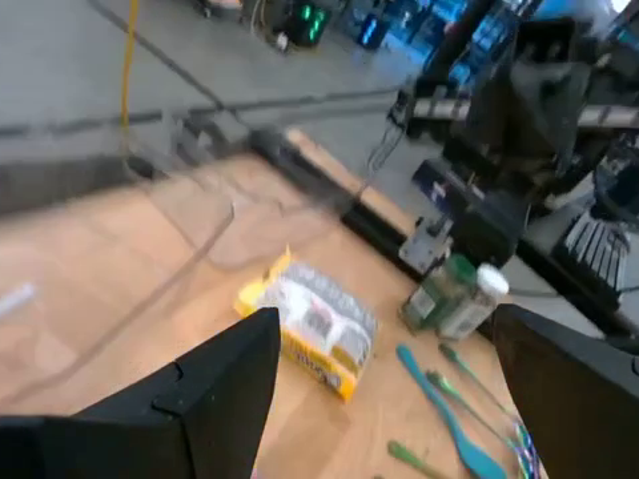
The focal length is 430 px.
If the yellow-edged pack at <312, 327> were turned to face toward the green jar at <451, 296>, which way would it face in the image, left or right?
right
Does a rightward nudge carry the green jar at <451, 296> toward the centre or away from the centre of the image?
away from the centre
